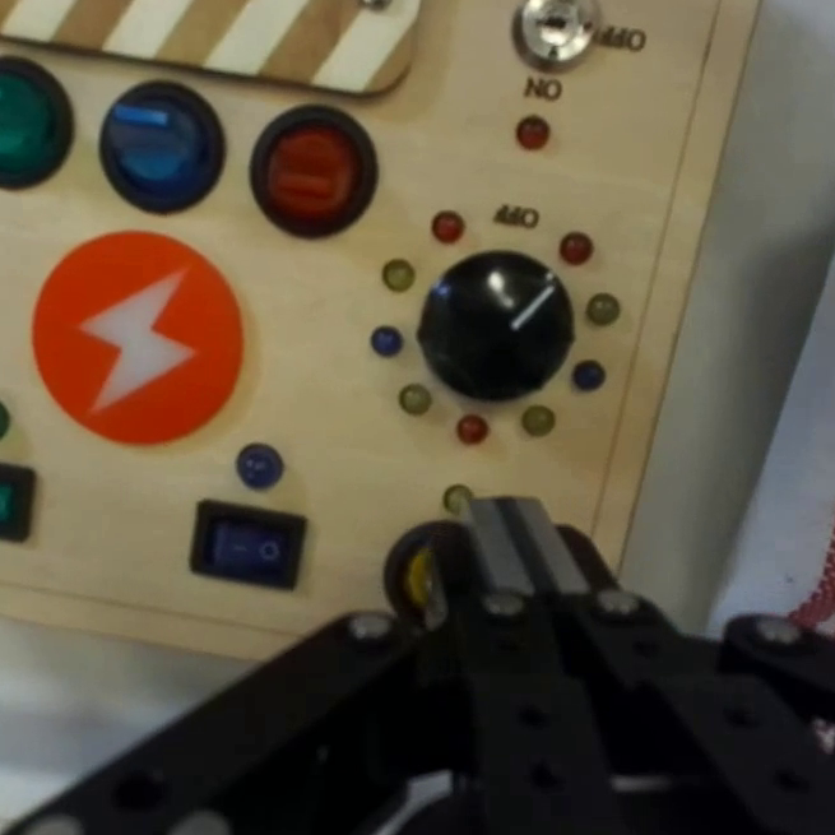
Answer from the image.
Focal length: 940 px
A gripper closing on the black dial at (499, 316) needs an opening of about 2.6 centimetres.
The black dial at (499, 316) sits 16.0 centimetres from the camera.
